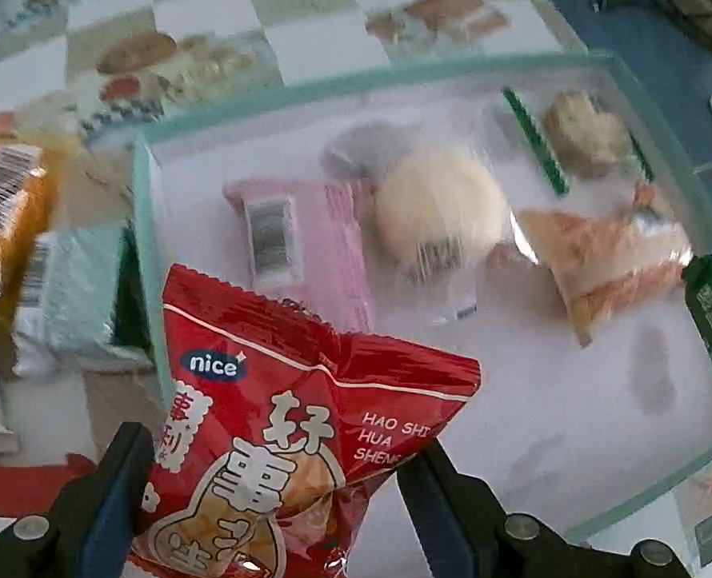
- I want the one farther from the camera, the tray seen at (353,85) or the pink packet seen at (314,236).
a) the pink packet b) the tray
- b
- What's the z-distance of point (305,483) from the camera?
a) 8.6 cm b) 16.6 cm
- a
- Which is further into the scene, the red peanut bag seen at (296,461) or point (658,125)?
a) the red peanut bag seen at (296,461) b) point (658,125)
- b
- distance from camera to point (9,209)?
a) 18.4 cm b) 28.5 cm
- a
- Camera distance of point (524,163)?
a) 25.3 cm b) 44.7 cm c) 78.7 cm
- a
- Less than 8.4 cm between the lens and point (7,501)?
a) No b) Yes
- a
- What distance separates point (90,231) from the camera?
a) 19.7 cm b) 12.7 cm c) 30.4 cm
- a
